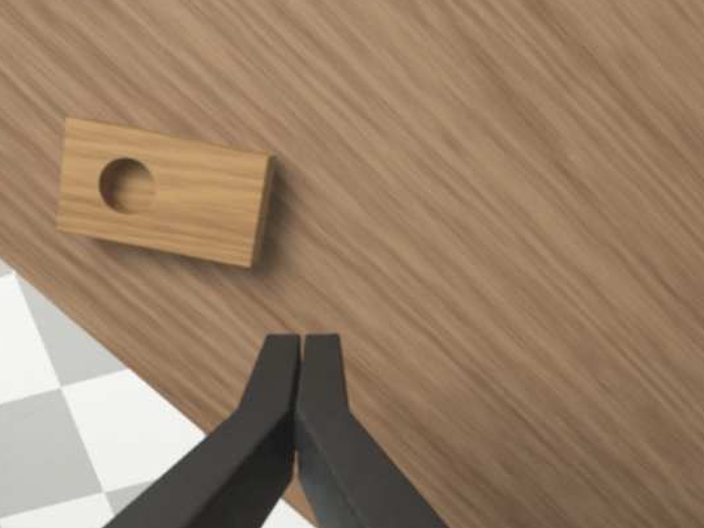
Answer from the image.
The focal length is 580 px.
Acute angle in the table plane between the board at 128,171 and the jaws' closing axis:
11°
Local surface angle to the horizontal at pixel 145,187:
0°
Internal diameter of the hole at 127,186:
2.0 cm
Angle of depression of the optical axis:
77°
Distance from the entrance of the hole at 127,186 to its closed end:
1.0 cm
